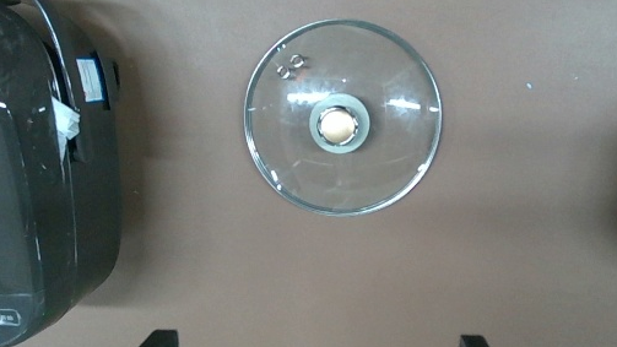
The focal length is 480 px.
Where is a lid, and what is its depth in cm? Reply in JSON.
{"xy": [344, 102], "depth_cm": 54.0}
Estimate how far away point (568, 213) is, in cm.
60.5
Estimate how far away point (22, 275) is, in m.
0.44
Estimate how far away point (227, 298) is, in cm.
64.8
